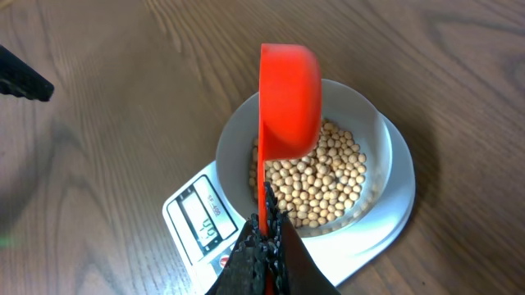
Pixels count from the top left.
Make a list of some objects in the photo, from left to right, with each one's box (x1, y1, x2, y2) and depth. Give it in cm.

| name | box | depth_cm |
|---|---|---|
| white kitchen scale | [162, 117, 415, 293] | 24.8 |
| gray bowl | [216, 79, 392, 238] | 20.0 |

